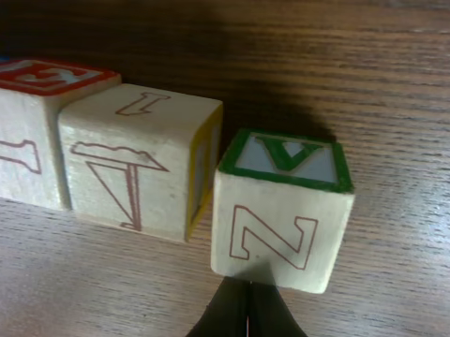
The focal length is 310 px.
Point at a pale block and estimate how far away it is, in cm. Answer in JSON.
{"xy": [10, 95], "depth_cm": 6.5}
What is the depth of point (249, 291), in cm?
7.8
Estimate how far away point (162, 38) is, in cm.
8.4
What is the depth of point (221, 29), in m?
0.080
